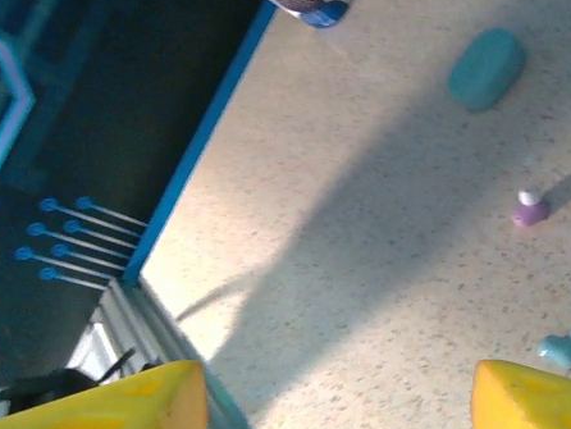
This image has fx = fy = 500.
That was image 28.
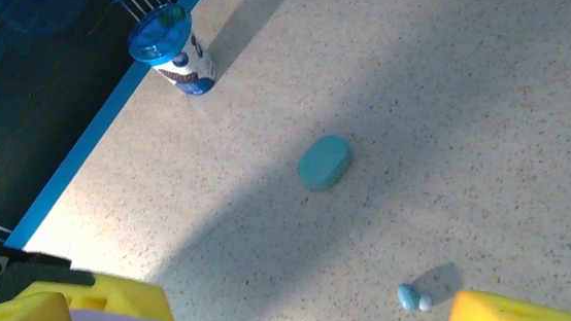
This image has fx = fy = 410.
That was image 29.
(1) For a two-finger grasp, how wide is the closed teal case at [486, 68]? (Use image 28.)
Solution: 5.8 cm.
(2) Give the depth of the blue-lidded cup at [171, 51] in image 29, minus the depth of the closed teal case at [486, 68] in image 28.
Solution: 15.1 cm.
